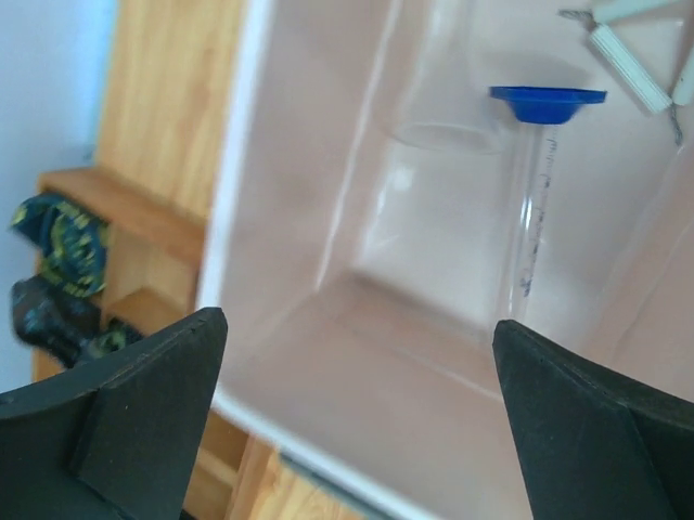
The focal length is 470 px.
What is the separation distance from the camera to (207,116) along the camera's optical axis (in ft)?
1.206

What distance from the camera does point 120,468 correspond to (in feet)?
0.289

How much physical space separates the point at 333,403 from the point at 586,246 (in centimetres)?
17.7

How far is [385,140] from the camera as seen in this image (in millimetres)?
310

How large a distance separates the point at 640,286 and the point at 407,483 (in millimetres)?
181

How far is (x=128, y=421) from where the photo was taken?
3.57 inches

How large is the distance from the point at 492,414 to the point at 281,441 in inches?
4.92

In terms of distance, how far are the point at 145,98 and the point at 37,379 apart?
1.044 feet

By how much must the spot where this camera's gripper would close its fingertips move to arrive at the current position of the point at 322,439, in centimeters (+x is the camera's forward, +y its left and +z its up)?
(7.7, 1.5, -6.7)

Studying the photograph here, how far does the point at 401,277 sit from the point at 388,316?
1.17 inches

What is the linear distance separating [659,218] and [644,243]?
1.6 cm

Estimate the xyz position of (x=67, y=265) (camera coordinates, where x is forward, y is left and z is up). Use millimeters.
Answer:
(412, 243, -5)

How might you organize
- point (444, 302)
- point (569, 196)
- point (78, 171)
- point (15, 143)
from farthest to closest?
1. point (78, 171)
2. point (15, 143)
3. point (444, 302)
4. point (569, 196)

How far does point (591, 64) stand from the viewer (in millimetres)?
251

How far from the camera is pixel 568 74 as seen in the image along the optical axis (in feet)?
0.841

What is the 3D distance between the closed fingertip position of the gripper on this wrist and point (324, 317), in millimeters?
162

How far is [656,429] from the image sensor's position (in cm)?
6.6

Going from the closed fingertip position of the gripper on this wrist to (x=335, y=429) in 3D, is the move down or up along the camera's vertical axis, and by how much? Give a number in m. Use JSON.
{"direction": "down", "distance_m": 0.065}

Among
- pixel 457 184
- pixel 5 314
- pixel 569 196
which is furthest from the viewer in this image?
pixel 5 314

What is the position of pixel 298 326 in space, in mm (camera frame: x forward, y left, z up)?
(295, 30, -42)

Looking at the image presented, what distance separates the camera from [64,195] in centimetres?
39.0

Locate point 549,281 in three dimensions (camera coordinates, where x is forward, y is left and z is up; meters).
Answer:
(0.293, -0.129, -0.013)

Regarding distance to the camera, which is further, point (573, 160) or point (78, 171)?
point (78, 171)

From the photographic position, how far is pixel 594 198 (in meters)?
0.269

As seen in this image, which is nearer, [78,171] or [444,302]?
[444,302]

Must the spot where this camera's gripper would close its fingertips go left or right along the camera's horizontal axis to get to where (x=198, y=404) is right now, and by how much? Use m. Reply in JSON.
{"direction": "left", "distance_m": 0.044}

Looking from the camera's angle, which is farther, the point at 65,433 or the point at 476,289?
the point at 476,289
